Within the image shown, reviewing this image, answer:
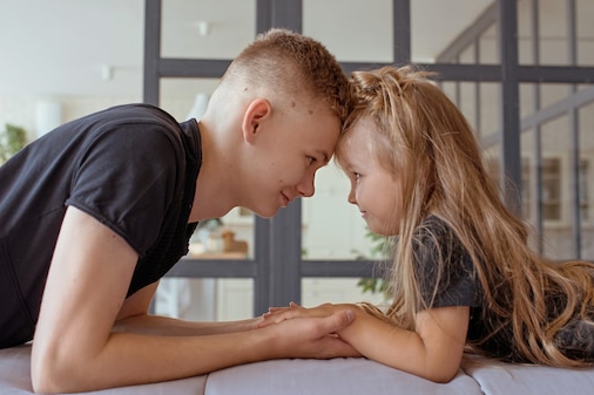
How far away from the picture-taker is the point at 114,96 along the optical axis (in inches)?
302

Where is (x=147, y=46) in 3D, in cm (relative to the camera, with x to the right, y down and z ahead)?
(-51, -51, 232)

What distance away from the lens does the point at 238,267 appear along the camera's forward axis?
2347mm

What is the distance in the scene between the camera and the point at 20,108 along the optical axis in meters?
7.60

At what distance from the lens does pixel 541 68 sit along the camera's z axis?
242cm

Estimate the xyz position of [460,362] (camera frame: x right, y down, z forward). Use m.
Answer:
(0.26, 0.27, 1.10)

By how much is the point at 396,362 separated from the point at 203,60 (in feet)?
5.13

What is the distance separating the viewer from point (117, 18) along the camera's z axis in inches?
188

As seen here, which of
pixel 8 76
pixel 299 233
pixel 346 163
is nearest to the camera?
pixel 346 163

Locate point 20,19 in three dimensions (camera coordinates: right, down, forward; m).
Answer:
(-2.00, -1.29, 4.93)

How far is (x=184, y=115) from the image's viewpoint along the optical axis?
2485mm

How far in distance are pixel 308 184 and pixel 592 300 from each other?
1.80ft

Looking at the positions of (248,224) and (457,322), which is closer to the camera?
(457,322)

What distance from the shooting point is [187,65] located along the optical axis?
7.61ft

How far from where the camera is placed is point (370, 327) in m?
1.10

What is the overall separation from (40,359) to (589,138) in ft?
7.03

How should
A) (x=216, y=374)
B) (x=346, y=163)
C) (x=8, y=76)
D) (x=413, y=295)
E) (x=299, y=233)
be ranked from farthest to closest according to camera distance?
(x=8, y=76) → (x=299, y=233) → (x=346, y=163) → (x=413, y=295) → (x=216, y=374)

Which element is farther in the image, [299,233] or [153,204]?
[299,233]

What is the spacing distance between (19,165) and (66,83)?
247 inches

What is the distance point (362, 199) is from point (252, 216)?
1.07 m

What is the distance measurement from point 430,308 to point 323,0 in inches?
62.3

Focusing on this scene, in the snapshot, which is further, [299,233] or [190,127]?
[299,233]

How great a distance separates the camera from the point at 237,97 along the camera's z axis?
1.28 m
